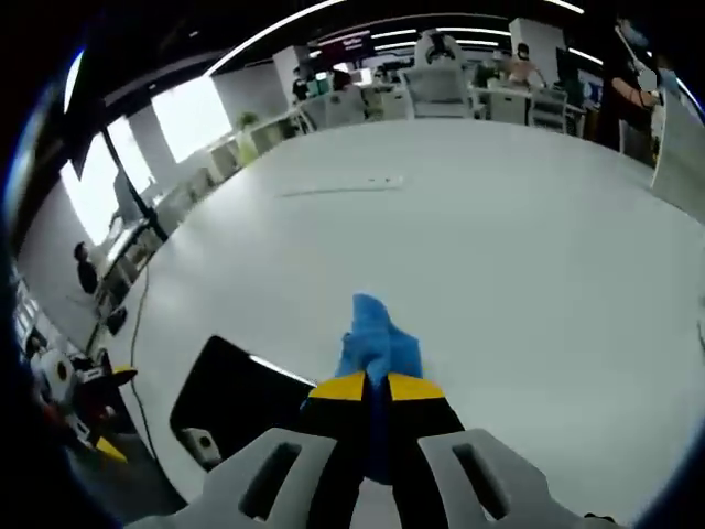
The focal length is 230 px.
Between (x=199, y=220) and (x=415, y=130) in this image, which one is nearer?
(x=199, y=220)

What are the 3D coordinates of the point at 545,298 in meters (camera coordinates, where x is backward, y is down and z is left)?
(-0.198, 0.031, -0.200)

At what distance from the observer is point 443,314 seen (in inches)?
8.67

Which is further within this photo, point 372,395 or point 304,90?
point 304,90

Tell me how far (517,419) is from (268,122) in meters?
4.18

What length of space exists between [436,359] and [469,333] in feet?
0.14

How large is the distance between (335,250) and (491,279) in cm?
20.6

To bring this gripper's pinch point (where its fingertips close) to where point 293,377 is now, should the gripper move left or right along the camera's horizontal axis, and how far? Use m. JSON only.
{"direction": "left", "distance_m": 0.080}

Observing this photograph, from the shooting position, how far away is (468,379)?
0.561ft

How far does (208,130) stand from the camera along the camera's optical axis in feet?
11.00

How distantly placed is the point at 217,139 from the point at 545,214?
5.39 meters

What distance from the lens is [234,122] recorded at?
12.203 feet

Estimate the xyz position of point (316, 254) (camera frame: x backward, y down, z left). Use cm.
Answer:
(-32.5, -2.3, 6.8)

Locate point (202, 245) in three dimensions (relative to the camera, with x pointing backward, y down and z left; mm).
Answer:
(-452, -59, 384)

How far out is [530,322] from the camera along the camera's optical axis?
187mm

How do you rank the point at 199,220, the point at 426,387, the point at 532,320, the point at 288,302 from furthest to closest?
the point at 199,220 → the point at 288,302 → the point at 532,320 → the point at 426,387

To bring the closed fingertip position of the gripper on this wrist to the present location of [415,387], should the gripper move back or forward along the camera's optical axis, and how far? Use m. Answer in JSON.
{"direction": "back", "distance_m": 0.037}

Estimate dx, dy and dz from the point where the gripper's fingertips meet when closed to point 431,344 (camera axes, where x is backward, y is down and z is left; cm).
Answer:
(-7.5, 1.4, -5.1)

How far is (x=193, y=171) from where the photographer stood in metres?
3.34

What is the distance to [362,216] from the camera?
36.4 centimetres

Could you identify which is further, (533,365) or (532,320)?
(532,320)

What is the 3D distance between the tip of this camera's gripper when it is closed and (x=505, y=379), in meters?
0.12

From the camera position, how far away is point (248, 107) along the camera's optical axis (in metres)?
3.84

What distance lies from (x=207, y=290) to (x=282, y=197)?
10.64 inches

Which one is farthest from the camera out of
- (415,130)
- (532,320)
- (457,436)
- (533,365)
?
(415,130)

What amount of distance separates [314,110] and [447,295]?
1948mm

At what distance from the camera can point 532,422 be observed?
12.5 cm
